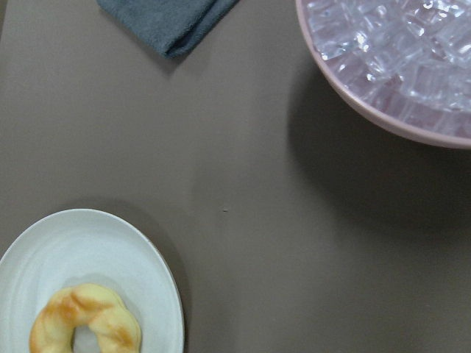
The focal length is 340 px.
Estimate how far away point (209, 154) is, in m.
0.31
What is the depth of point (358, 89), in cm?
20.4
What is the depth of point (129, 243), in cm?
30.6
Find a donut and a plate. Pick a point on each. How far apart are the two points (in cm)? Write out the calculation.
Donut: at (90, 304), depth: about 28.6 cm
Plate: at (74, 246), depth: about 32.3 cm
Gap in the image plane: about 5.2 cm
Depth gap = 32.3 - 28.6 = 3.7 cm
Distance = sqrt(gap in the image plane^2 + depth gap^2) = sqrt(5.2^2 + 3.7^2) = 6.4 cm
